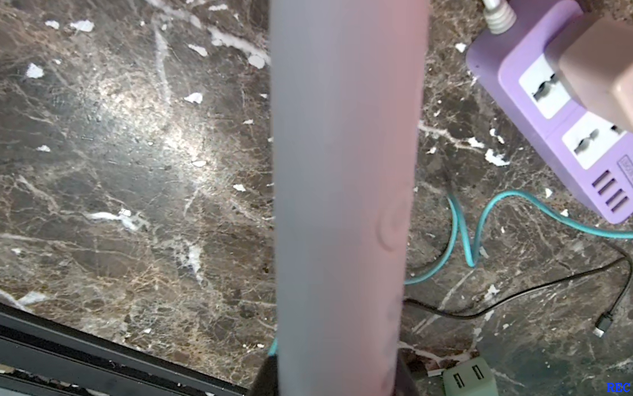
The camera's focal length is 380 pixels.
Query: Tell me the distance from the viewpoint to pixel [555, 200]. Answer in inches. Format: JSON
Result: {"answer_in": 10.9}
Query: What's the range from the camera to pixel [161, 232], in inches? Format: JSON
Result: {"answer_in": 9.1}
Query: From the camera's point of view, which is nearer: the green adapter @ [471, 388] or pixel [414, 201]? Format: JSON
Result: {"answer": "pixel [414, 201]"}
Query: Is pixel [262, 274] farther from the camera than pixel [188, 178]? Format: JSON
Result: {"answer": true}
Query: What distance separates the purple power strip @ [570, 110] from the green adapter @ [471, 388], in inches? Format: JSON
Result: {"answer_in": 9.5}
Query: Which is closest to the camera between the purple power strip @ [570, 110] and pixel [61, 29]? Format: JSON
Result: {"answer": "pixel [61, 29]"}
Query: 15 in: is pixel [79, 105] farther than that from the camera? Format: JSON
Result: {"answer": false}
